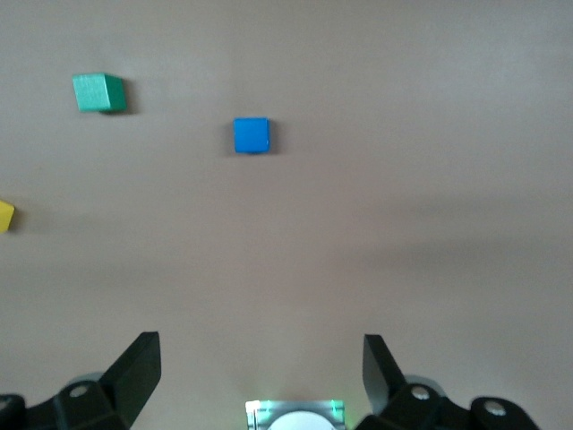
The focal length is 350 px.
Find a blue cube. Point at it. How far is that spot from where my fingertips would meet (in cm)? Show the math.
Where the fingertips would meet: pixel (265, 342), depth: about 16.4 cm
Blue cube: pixel (252, 130), depth: about 50.0 cm
Ahead = object depth - fingertip depth = 50.0 - 16.4 = 33.6 cm
Right of the fingertips: about -4.2 cm
Down from the fingertips: about -18.4 cm
Straight-line distance = sqrt(ahead^2 + right^2 + down^2) = sqrt(33.6^2 + (-4.2)^2 + (-18.4)^2) = 38.5 cm
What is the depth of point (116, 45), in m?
0.518
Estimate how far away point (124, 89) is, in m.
0.532
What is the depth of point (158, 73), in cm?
52.7
